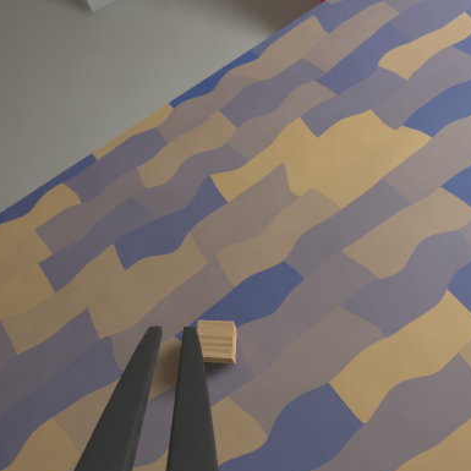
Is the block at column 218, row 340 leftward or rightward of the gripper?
Right.
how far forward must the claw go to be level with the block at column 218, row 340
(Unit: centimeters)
7.9 centimeters.
